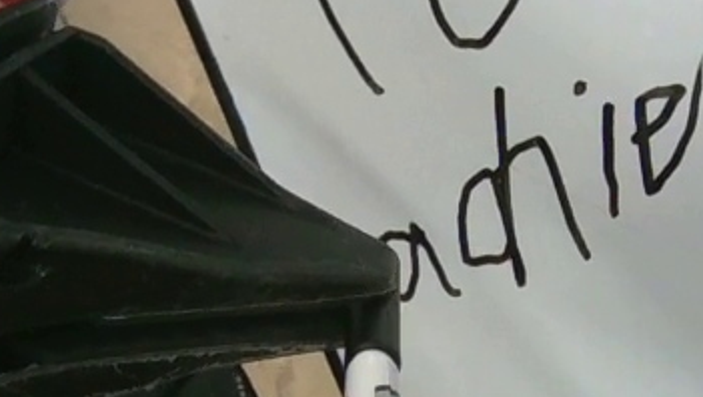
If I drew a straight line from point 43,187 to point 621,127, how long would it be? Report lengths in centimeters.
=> 15.2
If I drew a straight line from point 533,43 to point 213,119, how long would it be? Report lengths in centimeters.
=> 30.7
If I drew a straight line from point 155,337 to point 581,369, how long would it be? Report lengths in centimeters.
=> 15.2
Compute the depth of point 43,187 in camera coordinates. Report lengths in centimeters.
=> 15.6
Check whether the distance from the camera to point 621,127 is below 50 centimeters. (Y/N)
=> Y
